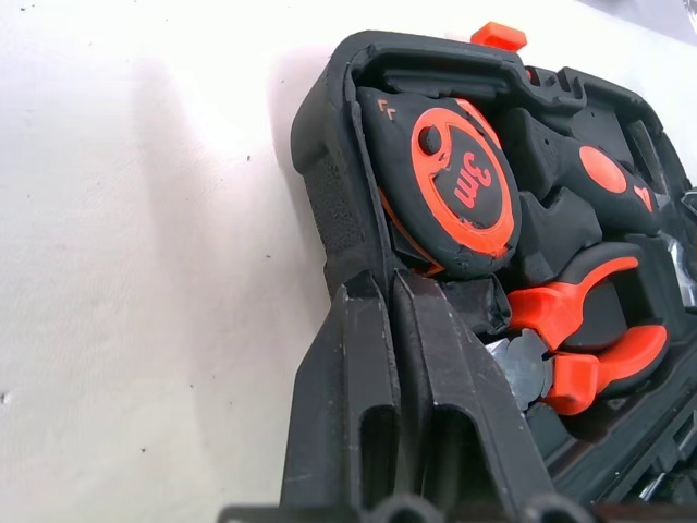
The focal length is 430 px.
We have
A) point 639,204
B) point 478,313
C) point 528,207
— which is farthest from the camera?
point 639,204

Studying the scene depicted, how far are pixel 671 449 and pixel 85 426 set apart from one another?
0.171 m

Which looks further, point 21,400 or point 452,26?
point 452,26

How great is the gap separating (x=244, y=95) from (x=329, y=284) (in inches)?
2.44

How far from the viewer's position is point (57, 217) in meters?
0.095

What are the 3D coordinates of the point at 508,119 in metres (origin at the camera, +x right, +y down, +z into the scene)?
(0.056, -0.051, 0.151)

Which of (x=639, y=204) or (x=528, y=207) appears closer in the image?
(x=528, y=207)

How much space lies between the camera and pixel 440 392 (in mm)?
62

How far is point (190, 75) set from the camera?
0.394ft

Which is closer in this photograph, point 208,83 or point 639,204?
point 208,83

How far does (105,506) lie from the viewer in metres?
0.088

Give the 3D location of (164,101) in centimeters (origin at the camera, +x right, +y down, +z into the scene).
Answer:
(-4.9, -4.3, 11.5)

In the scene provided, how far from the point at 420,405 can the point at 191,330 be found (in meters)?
0.064

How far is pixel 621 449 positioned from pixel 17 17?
19.7 centimetres

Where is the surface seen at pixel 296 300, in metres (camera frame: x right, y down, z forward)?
(-0.014, 0.010, 0.119)

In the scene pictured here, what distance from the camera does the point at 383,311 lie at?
79mm

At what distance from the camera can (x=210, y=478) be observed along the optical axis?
99mm

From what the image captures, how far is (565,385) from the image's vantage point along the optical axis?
12.7cm

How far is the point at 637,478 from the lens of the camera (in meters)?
0.130

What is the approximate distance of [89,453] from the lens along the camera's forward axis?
0.089 meters

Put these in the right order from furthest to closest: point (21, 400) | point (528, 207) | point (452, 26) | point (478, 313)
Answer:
point (452, 26), point (528, 207), point (478, 313), point (21, 400)

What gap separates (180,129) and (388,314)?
0.076m
